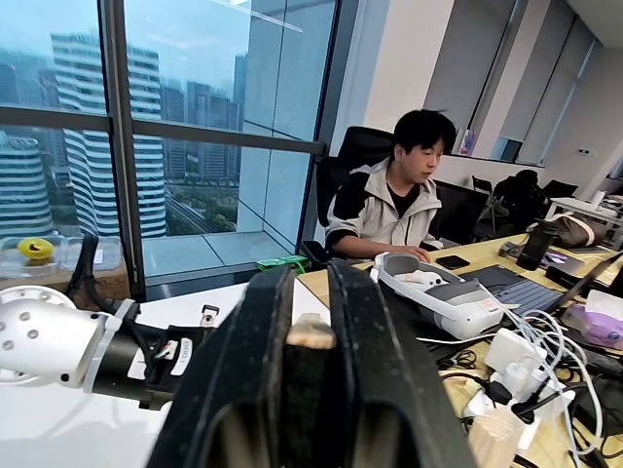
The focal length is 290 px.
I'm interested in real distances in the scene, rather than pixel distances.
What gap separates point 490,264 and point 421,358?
128.9 centimetres

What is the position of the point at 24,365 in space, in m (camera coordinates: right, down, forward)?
(-0.212, 0.084, 0.216)

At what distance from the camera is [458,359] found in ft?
2.019

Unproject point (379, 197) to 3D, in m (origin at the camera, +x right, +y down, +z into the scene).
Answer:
(0.269, -0.216, 1.178)

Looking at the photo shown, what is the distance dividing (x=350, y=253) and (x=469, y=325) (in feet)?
1.988

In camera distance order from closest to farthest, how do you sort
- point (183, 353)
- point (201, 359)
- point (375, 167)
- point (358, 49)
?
point (201, 359)
point (183, 353)
point (375, 167)
point (358, 49)

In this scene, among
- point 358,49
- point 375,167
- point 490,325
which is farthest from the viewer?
point 358,49

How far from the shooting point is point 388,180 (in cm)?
122.7

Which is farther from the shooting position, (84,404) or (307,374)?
(84,404)

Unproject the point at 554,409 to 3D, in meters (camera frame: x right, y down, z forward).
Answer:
(0.387, 0.252, 0.468)

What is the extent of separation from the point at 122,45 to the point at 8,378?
141.7 cm

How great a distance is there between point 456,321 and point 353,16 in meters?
1.697

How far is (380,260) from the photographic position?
2.542 feet

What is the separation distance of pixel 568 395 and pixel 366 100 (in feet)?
5.063

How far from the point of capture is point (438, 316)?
64.0 cm

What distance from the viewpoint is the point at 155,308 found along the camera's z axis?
1.918 ft

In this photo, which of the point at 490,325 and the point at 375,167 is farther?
the point at 375,167

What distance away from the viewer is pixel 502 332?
56.5cm

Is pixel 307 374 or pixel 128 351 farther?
pixel 128 351

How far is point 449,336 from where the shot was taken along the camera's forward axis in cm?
64.1

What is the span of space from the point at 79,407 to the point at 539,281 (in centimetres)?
135.9

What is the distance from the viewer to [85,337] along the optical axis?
0.232 m

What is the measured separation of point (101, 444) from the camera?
35.6cm
